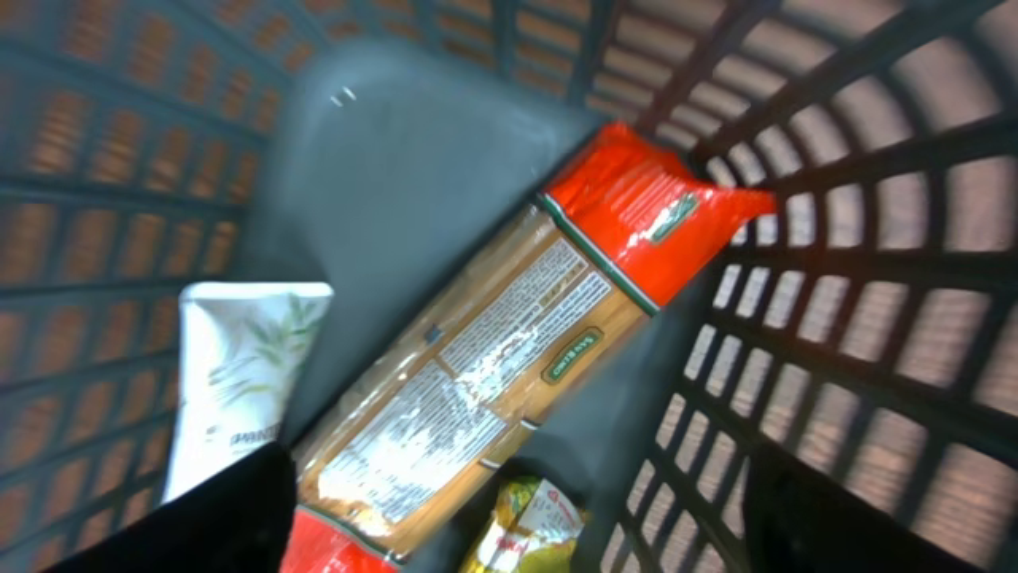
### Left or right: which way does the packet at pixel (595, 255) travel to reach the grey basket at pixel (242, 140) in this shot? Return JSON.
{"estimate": "left"}

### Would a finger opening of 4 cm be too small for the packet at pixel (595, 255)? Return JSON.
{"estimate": true}

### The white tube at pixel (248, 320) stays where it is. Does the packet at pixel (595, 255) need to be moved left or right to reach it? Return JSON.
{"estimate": "left"}

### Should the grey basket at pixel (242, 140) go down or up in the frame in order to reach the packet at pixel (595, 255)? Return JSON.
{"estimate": "down"}

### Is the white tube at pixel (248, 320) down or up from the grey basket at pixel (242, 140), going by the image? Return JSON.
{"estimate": "down"}

